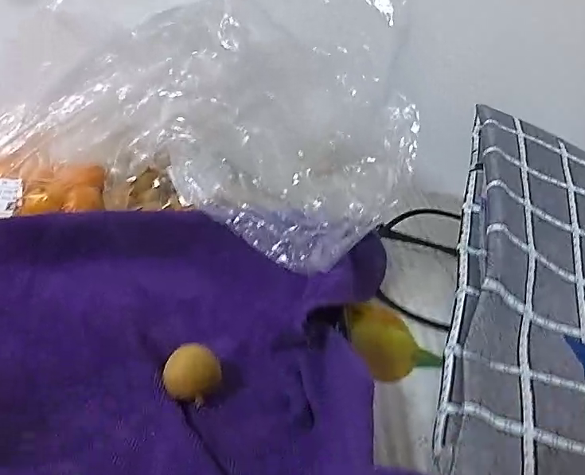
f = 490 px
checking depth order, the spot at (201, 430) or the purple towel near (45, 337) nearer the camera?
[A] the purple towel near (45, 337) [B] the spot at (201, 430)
B
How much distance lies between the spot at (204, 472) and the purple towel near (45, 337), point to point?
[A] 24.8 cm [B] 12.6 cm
B
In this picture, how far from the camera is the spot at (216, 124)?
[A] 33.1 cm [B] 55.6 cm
A
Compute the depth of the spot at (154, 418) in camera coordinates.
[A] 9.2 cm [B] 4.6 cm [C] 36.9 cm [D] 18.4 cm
D
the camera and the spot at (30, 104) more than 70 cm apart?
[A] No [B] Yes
A
